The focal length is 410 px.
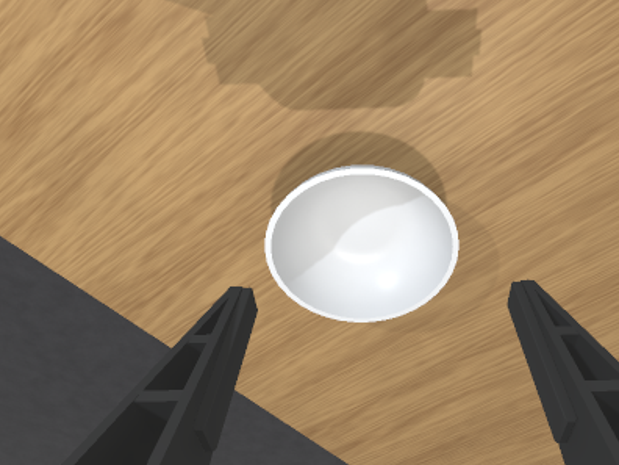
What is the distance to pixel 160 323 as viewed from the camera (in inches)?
11.67

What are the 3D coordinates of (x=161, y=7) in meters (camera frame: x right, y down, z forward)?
(-0.062, -0.097, 0.179)

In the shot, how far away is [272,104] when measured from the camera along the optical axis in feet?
0.649

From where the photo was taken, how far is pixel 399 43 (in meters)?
0.173

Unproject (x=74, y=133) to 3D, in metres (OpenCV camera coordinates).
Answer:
(-0.113, -0.050, 0.221)

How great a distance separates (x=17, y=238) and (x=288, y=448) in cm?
202.3

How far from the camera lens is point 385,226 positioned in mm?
227

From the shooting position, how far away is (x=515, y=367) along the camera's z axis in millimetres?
292

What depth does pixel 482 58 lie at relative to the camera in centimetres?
17.1

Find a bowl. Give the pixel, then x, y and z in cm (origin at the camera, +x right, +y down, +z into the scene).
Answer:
[361, 243], at (3.1, 0.5, 23.6)

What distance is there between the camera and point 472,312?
0.867ft

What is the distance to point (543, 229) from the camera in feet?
0.724
